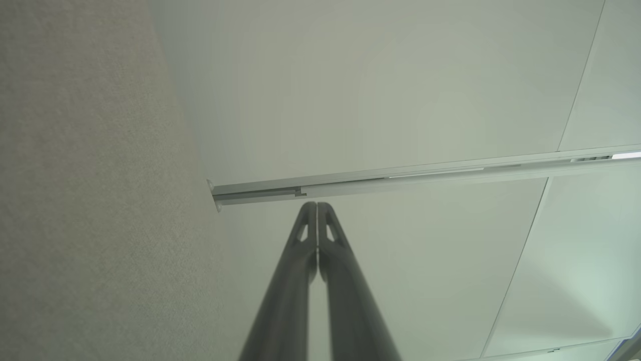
Which of pixel [112, 101] and pixel [564, 303] is at the greater distance from the camera?
Answer: pixel [564, 303]
Say whether pixel [548, 324] sits closer to the lens than pixel [426, 51] does.
Answer: no
At what distance from the camera does pixel [560, 229] appear (centimeters)? Just the number.
Answer: 83
please estimate depth for pixel [583, 287]
I need it in centimeters. Just the number.
Answer: 97
